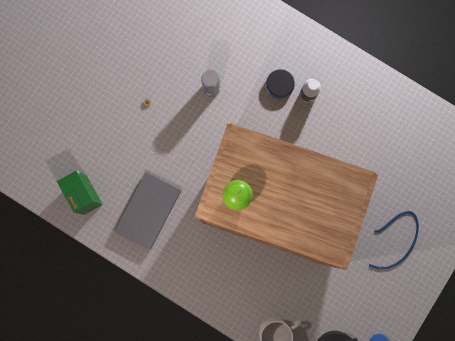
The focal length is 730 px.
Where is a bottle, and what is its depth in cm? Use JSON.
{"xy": [310, 90], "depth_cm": 207.4}
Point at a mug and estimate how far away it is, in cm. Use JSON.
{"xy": [277, 329], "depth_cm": 211.6}
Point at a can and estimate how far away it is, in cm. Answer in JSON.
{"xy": [210, 83], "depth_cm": 205.9}
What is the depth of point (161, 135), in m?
2.179
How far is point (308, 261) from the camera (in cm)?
214.0
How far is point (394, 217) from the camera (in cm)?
214.8
